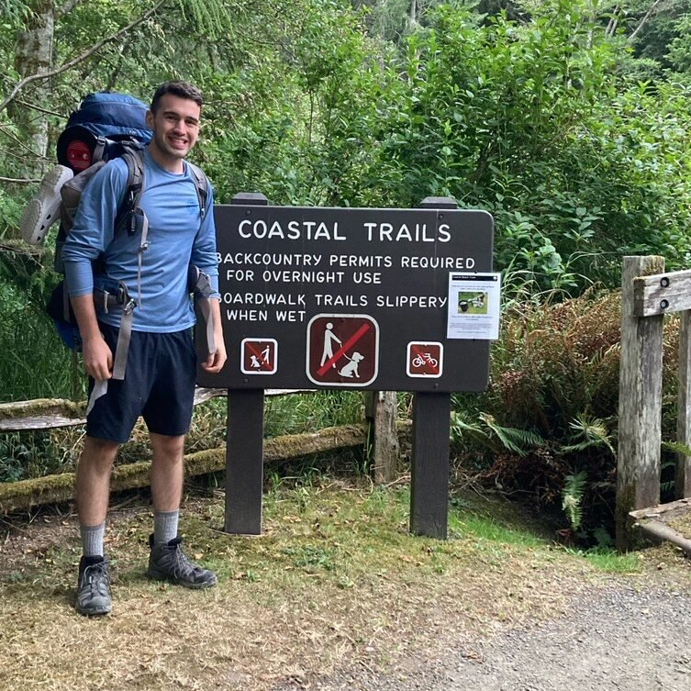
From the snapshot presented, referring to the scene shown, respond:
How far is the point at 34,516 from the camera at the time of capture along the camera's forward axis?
15.3 ft

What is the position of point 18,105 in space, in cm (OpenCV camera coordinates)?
(-216, -159, 571)

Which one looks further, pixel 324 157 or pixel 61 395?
pixel 324 157

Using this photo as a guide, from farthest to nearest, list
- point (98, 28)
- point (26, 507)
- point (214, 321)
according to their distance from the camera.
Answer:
point (98, 28)
point (26, 507)
point (214, 321)

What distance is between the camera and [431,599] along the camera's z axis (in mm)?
3801

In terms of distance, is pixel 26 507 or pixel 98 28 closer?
pixel 26 507

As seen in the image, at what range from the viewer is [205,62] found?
261 inches

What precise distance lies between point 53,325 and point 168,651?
2861mm

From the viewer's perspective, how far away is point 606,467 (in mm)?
5672

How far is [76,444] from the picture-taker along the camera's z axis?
16.3 ft

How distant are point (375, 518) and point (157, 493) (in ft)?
4.46

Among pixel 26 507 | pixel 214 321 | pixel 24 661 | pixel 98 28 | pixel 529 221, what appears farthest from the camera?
pixel 98 28

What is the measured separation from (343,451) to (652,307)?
204 cm

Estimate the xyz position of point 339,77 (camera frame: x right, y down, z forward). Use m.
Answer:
(-0.05, -2.39, 7.77)

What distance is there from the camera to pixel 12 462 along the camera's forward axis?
4804 mm

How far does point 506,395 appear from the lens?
5787 mm

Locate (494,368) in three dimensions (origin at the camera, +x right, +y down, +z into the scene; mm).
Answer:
(1000, 153, 5952)

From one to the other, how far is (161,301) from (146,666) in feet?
4.50

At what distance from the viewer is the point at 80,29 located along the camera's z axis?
960 centimetres

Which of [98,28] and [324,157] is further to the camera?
[98,28]

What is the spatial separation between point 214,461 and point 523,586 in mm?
1965

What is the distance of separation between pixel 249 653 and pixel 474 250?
2.17m

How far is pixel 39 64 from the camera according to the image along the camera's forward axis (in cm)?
832
